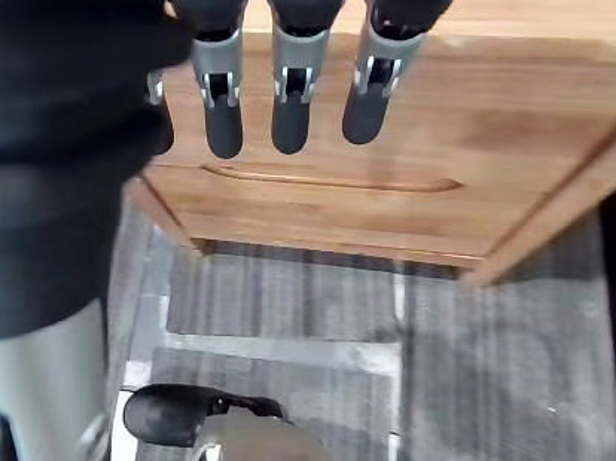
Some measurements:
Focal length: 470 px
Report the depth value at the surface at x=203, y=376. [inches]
I'd estimate 25.8in.
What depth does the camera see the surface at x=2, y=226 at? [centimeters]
5.4cm from the camera.
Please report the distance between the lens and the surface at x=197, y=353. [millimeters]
Close to 665mm.
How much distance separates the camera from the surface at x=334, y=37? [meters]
Maybe 0.278m.
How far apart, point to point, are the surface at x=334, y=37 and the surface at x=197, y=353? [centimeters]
Somewhere around 51.4cm.
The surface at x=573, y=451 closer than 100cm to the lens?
yes
